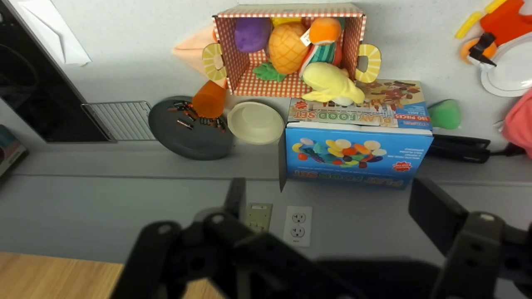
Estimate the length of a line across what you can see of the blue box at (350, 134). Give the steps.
Physical size ≈ 27.8 cm
Edges: (284, 135), (431, 134)
Apparent size = √((431 − 284)² + (135 − 134)²) = 147 px
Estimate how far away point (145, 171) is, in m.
1.018
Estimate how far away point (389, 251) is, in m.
0.702
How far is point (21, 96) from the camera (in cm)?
96.5
